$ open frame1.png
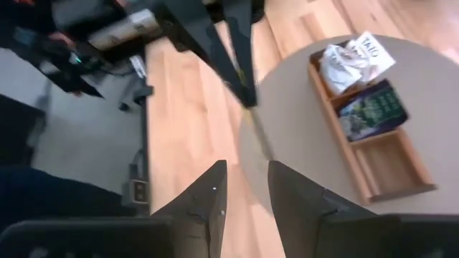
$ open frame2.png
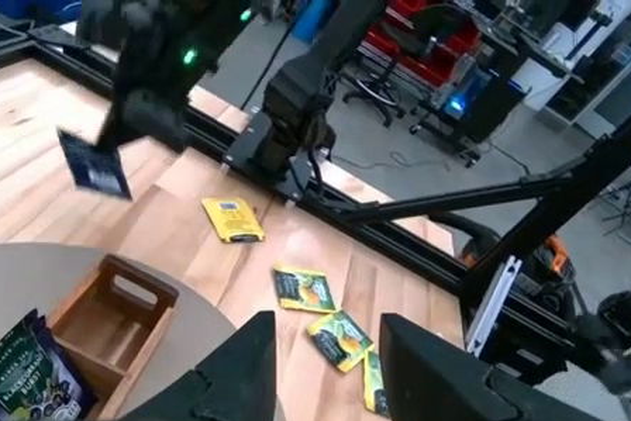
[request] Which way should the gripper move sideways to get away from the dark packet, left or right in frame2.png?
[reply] Right
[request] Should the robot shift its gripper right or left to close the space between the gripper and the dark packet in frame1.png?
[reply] Right
